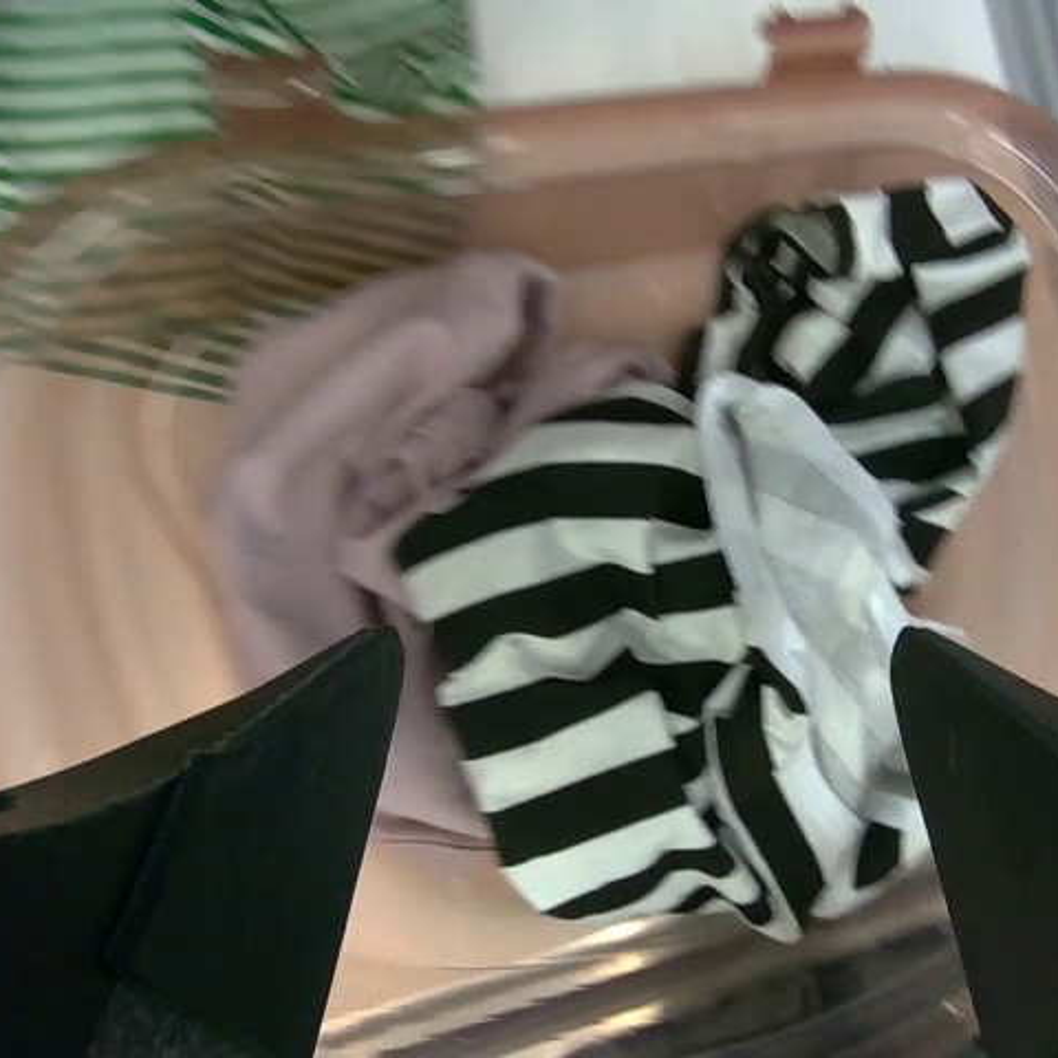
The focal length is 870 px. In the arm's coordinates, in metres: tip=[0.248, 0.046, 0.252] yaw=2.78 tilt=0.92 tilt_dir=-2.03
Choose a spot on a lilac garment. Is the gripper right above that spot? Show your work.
Lilac garment: pixel (378, 397)
Spot straight below the gripper: (597, 614)
Error right in the image ≈ -0.077 m
Error up in the image ≈ 0.077 m
Image right, in the arm's axes = (cos(yaw), sin(yaw)) = (cos(2.78), sin(2.78)) = (-0.935, 0.354)
Image up, in the arm's axes = (-sin(yaw), cos(yaw)) = (-0.354, -0.935)
Move = error right × image right + error up × image up = -0.077 × (-0.935, 0.354) + 0.077 × (-0.354, -0.935) = (0.045, -0.099) m
New position = tip + move = (0.248, 0.046) + (0.045, -0.099) = (0.293, -0.053) m
Distance to move = √(0.045² + (-0.099)²) = 0.109 m
Lined up (within 0.02 m)? 0.109 ≥ 0.02, so no
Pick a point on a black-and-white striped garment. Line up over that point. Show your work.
Black-and-white striped garment: pixel (649, 781)
Spot straight below the gripper: (597, 614)
Error right in the image ≈ 0.016 m
Error up in the image ≈ -0.056 m
Image right, in the arm's axes = (cos(yaw), sin(yaw)) = (cos(2.78), sin(2.78)) = (-0.935, 0.354)
Image up, in the arm's axes = (-sin(yaw), cos(yaw)) = (-0.354, -0.935)
Move = error right × image right + error up × image up = 0.016 × (-0.935, 0.354) + (-0.056) × (-0.354, -0.935) = (0.005, 0.058) m
New position = tip + move = (0.248, 0.046) + (0.005, 0.058) = (0.253, 0.104) m
Distance to move = √(0.005² + 0.058²) = 0.058 m
Lined up to begin with (within 0.02 m)? 0.058 ≥ 0.02, so no
